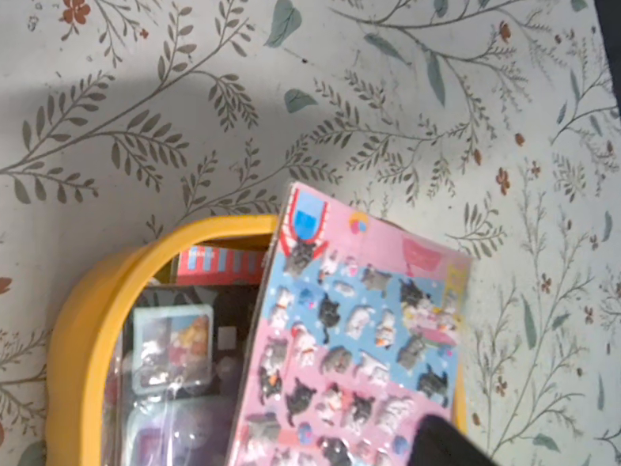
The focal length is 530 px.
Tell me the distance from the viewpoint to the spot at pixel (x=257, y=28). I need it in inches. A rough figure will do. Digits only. 10
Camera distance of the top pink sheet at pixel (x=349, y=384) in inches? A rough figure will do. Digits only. 8
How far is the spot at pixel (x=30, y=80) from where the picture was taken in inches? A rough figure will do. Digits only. 7
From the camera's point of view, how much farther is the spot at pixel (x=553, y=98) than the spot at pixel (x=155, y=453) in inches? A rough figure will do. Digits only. 12
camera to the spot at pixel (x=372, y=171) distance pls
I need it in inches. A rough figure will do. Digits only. 13
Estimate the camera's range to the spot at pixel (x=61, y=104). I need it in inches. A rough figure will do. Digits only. 7
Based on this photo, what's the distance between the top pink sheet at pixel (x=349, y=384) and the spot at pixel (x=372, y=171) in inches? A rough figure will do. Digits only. 6
